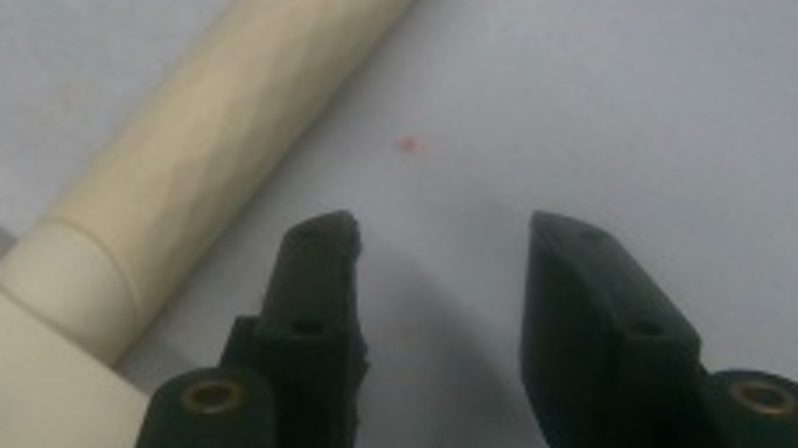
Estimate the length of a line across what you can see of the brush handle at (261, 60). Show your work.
Physical size ≈ 2.1 cm
Edges: (218, 23), (319, 110)
Apparent size = √((319 - 218)² + (110 - 23)²) = 133 px
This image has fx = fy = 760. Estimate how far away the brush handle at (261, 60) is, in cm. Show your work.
Depth = focal length · physical size / apparent size = 760 · 2.1 / 133 = 12.0 cm
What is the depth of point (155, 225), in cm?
11.0
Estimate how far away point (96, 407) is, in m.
0.084
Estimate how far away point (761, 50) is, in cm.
14.3
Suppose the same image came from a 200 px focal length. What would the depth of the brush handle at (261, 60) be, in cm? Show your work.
Depth = focal length · physical size / apparent size = 200 · 2.1 / 133 = 3.2 cm
